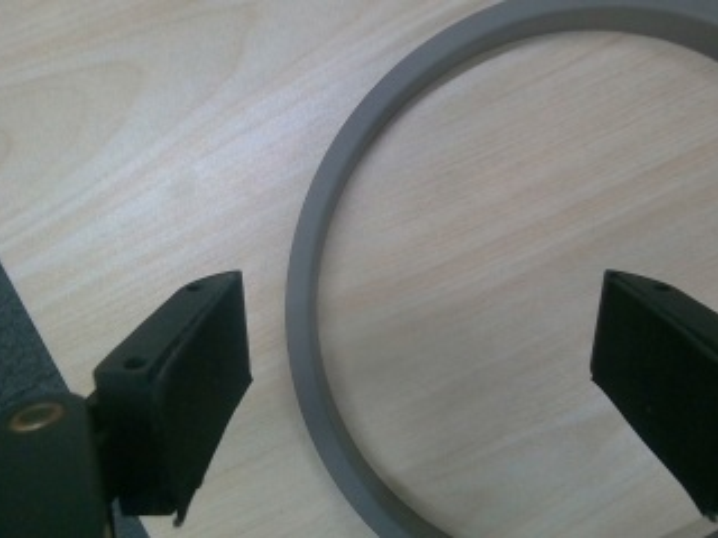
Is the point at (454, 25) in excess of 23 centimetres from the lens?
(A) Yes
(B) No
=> B
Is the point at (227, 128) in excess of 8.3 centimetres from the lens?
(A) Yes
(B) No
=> A
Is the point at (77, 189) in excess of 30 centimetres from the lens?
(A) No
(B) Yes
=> A
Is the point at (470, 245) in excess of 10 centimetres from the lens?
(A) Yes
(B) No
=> A
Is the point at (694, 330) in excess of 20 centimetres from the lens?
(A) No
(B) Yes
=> A
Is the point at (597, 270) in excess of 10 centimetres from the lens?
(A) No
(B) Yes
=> B
